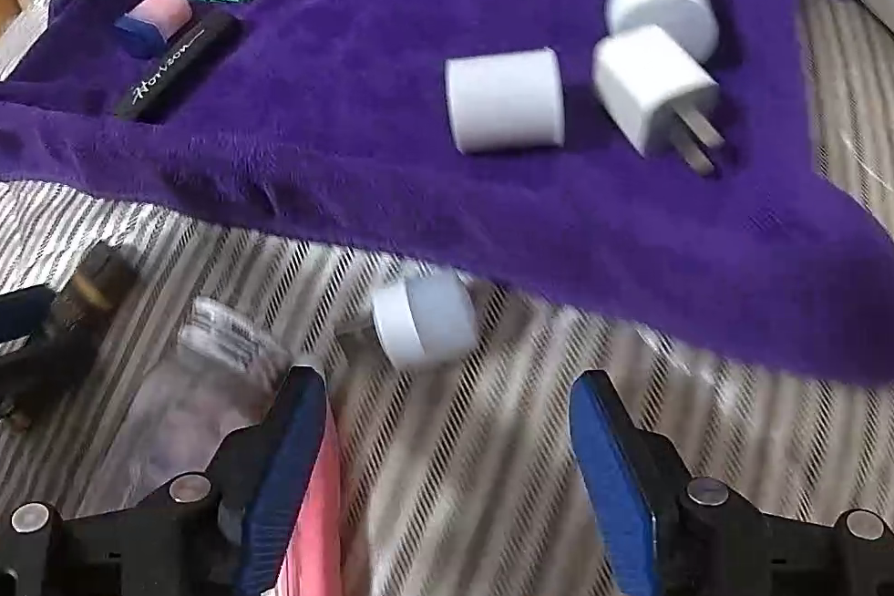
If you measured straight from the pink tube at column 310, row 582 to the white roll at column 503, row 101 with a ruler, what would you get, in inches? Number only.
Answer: 5.3
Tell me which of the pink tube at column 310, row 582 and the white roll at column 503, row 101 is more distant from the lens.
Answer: white roll
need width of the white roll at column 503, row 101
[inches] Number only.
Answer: 1.3
